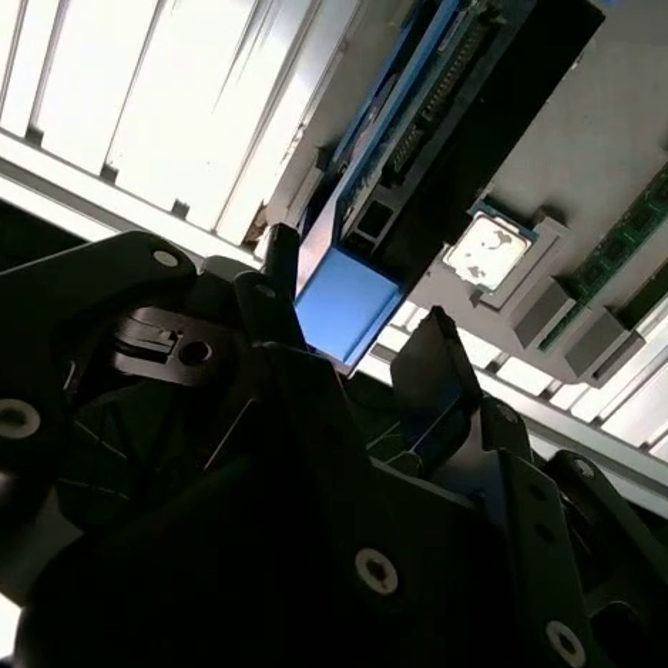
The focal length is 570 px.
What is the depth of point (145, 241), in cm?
10.8
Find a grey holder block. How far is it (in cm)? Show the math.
Position in the image: (554, 302)
Opposite edges: (518, 336), (564, 291)
Size in pixels = √((564 − 518)² + (336 − 291)²) = 64 px
True size ≈ 3.2 cm
Distance from the camera = focal length × true size / size in pixels = 570 × 3.2 / 64 = 28.5 cm
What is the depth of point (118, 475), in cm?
146.3
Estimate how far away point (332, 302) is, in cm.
13.9
